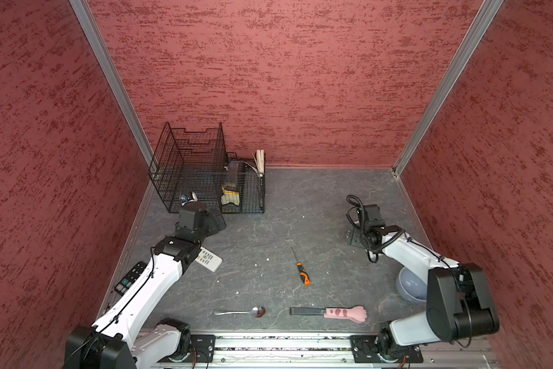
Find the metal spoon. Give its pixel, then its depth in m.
(259, 311), 0.798 m
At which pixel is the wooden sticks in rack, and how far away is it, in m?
(259, 157), 0.989 m
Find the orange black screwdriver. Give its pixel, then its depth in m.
(305, 277), 0.869 m
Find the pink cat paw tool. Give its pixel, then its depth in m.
(358, 313), 0.794 m
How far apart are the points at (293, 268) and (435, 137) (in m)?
0.770
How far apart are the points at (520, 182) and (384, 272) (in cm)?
46.8
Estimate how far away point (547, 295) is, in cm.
61.1
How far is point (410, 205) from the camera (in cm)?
117.3
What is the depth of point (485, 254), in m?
0.781
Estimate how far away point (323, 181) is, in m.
1.195
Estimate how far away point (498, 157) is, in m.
0.742
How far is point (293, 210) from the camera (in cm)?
108.3
